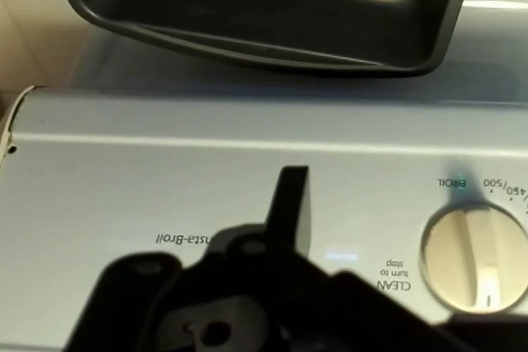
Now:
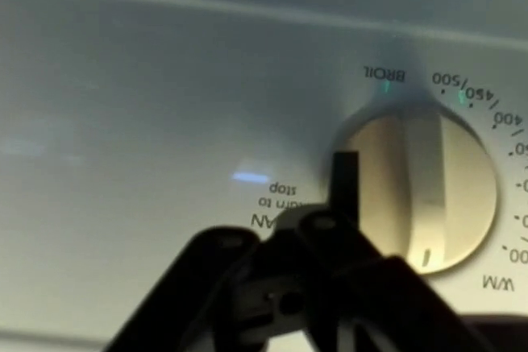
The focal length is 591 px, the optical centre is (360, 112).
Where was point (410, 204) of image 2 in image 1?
[475, 267]
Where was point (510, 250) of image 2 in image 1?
out of view
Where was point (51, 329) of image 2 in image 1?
out of view
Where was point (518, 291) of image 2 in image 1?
out of view
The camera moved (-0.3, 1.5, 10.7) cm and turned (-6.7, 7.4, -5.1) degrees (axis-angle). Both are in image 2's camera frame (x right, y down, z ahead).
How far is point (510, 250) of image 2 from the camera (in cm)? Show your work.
Match in image 1: out of view, so can't triangulate
Estimated depth ≈ 17.5 cm
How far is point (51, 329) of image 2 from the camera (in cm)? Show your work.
Match in image 1: out of view, so can't triangulate
Estimated depth ≈ 15.9 cm
